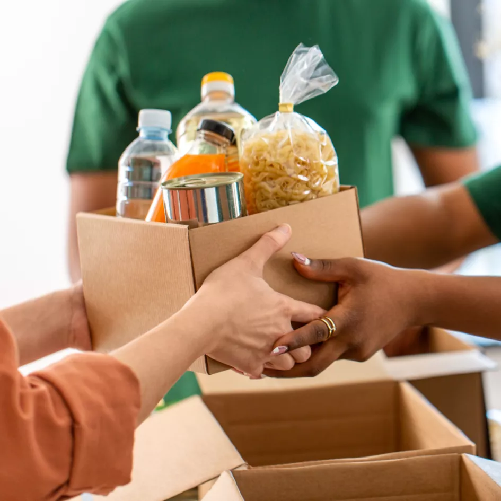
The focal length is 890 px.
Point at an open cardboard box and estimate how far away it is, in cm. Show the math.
Pixel: (421, 370)
Edge pixels: (199, 374), (483, 387)
Size in pixels = sqrt((483 - 199)**2 + (387 - 374)**2) = 284 px
True size ~ 33.9 cm
Distance = focal length * true size / size in pixels = 890 * 33.9 / 284 = 106.2 cm
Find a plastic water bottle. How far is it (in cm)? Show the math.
Pixel: (144, 164)
Edge pixels: (127, 217), (162, 110)
Size in pixels = sqrt((162 - 127)**2 + (217 - 110)**2) = 113 px
True size ~ 11.0 cm
Distance = focal length * true size / size in pixels = 890 * 11.0 / 113 = 86.6 cm
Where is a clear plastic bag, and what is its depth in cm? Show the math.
Pixel: (291, 140)
Edge pixels: (275, 207), (313, 46)
Size in pixels = sqrt((313 - 275)**2 + (207 - 46)**2) = 165 px
True size ~ 15.1 cm
Distance = focal length * true size / size in pixels = 890 * 15.1 / 165 = 81.4 cm
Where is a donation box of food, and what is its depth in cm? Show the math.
Pixel: (201, 246)
Edge pixels: (90, 317), (331, 145)
Size in pixels = sqrt((331 - 90)**2 + (317 - 145)**2) = 296 px
True size ~ 27.0 cm
Distance = focal length * true size / size in pixels = 890 * 27.0 / 296 = 81.2 cm
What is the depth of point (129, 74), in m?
1.257
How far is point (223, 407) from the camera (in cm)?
101.5
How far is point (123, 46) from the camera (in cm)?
125.9
